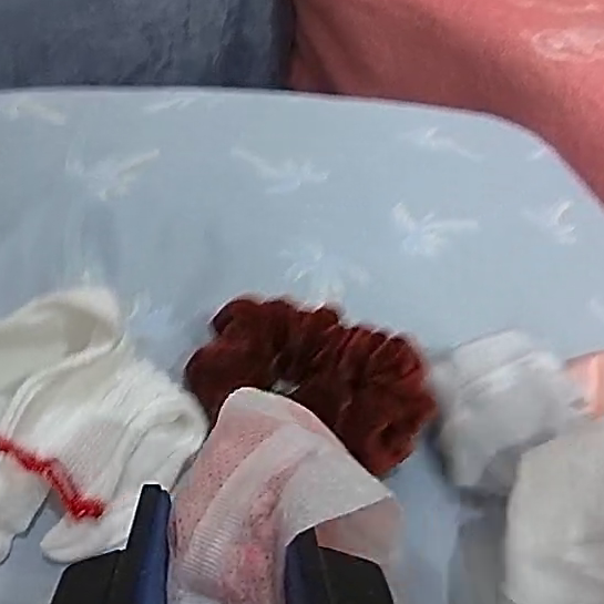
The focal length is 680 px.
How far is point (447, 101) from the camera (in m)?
0.543
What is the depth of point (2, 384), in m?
0.200
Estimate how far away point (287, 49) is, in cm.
70.2
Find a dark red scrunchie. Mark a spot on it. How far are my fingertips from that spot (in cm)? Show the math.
Where the fingertips would meet: pixel (225, 508), depth ~ 13.1 cm
Dark red scrunchie: pixel (362, 379), depth ~ 22.9 cm
Ahead = object depth - fingertip depth = 22.9 - 13.1 = 9.8 cm
Right of the fingertips ~ 4.7 cm
Down from the fingertips ~ -1.8 cm
Distance = sqrt(ahead**2 + right**2 + down**2) = sqrt(9.8**2 + 4.7**2 + (-1.8)**2) = 11.0 cm
